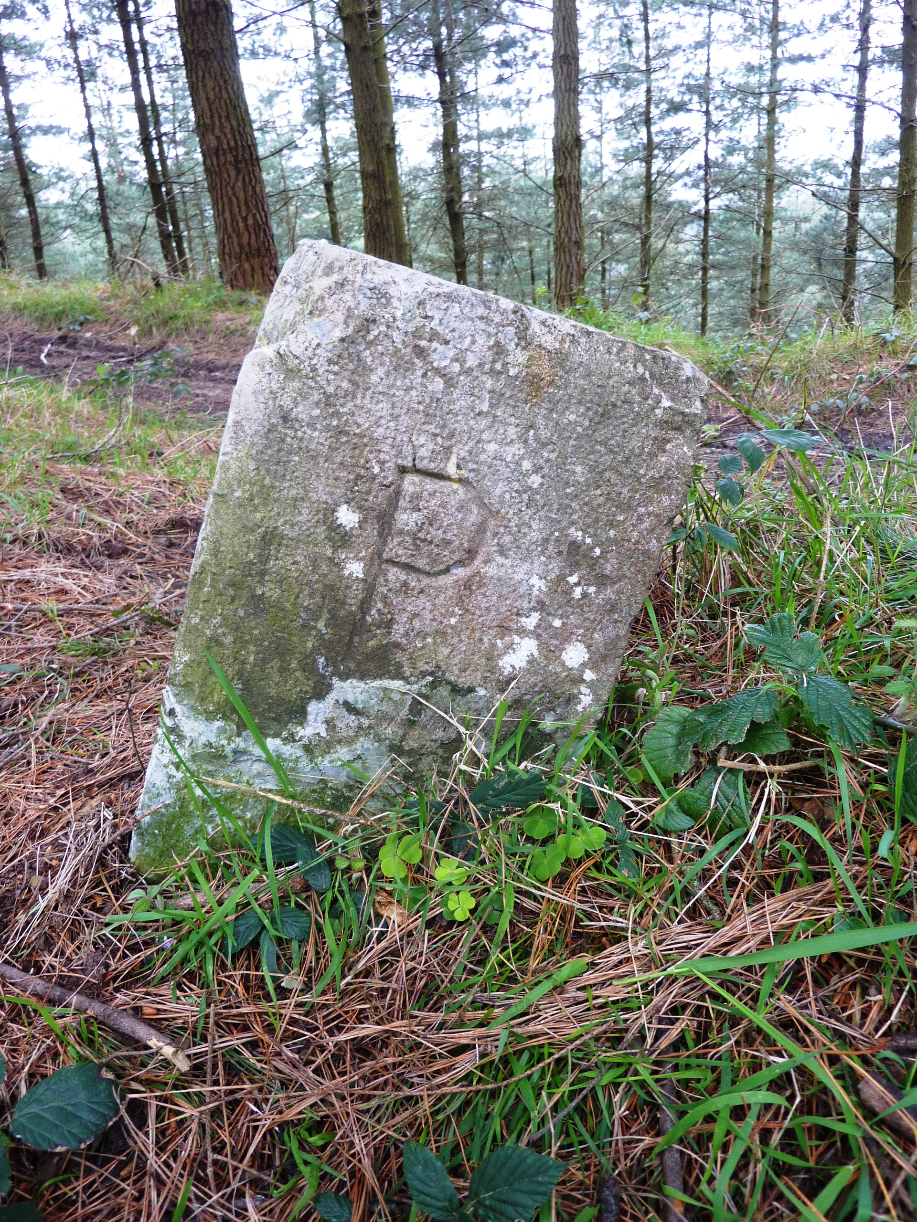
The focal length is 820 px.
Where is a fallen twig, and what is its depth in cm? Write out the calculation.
Pixel: (767, 766)
Opposite edges: (717, 765), (817, 766)
Size in the image = √((817 − 717)² + (766 − 765)²) = 100 px
Real size ≈ 7.8 cm
Distance from the camera = focal length × real size / size in the image = 820 × 7.8 / 100 = 64.0 cm
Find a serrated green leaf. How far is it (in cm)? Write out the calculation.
Pixel: (65, 1110)
Opposite edges: (12, 1134), (114, 1085)
Size in the image = √((114 − 12)² + (1134 − 1085)²) = 113 px
Real size ≈ 7.0 cm
Distance from the camera = focal length × real size / size in the image = 820 × 7.0 / 113 = 50.8 cm
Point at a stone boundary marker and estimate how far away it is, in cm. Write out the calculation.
Pixel: (411, 535)
Opposite edges: (137, 863), (592, 330)
Size in the image = √((592 − 137)² + (863 − 330)²) = 701 px
Real size ≈ 56.3 cm
Distance from the camera = focal length × real size / size in the image = 820 × 56.3 / 701 = 65.9 cm
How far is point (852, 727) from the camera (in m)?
0.602
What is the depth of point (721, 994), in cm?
52.8
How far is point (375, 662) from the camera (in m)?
0.668
